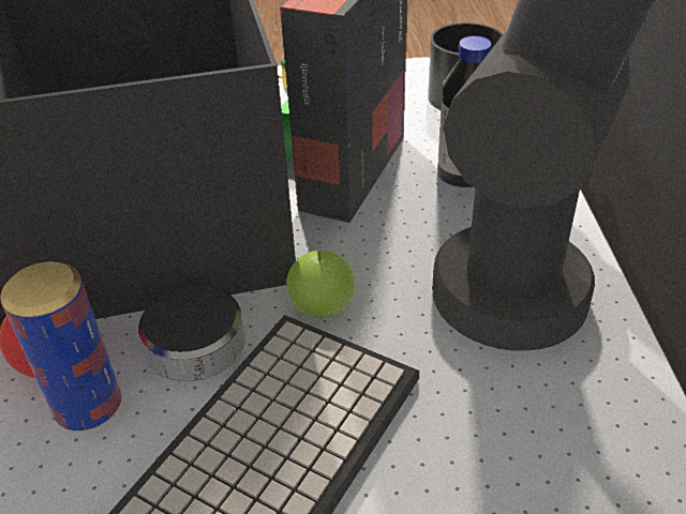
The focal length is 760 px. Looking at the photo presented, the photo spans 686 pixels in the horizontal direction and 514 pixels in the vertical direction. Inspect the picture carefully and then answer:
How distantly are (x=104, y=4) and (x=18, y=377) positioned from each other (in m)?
0.460

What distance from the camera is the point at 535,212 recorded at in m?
0.567

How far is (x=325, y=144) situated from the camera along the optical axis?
0.714 meters

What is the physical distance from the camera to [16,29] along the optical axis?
864 mm

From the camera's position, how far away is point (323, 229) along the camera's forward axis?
0.760m

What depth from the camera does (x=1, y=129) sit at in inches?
21.26

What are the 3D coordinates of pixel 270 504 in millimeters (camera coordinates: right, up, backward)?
(-49, -168, -512)

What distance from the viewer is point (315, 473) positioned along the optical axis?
532 mm

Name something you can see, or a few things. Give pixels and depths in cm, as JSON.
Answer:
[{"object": "can", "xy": [62, 344], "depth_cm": 51.8}, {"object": "box", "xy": [343, 97], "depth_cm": 67.3}]

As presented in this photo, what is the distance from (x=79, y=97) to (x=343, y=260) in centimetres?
24.8

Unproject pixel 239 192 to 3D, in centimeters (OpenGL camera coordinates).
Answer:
(-8.5, 5.3, -62.2)

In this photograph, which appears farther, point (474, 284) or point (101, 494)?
point (474, 284)

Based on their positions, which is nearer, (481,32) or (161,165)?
(161,165)

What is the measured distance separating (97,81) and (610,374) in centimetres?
68.1

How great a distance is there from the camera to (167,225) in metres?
0.627

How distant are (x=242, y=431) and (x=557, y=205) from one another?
28.9 centimetres

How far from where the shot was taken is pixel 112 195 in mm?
596

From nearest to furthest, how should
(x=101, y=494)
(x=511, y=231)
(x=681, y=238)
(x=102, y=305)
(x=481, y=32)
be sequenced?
1. (x=101, y=494)
2. (x=511, y=231)
3. (x=102, y=305)
4. (x=681, y=238)
5. (x=481, y=32)
